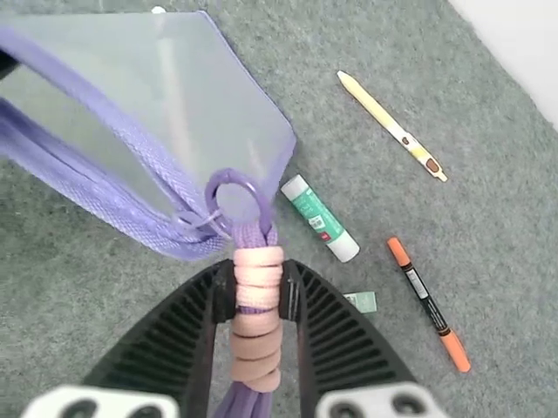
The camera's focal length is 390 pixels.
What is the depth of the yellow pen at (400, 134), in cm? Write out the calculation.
Physical size ≈ 14.5 cm
Opposite edges: (337, 72), (446, 179)
Size in the image = √((446 − 337)² + (179 − 72)²) = 153 px
Depth = focal length × physical size / size in the image = 390 × 14.5 / 153 = 37.0 cm
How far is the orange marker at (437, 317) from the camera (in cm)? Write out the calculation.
Physical size ≈ 13.6 cm
Opposite edges: (392, 237), (467, 371)
Size in the image = √((467 − 392)² + (371 − 237)²) = 154 px
Depth = focal length × physical size / size in the image = 390 × 13.6 / 154 = 34.4 cm
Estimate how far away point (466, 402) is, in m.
0.353
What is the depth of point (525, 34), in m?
0.389
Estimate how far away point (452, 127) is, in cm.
39.2
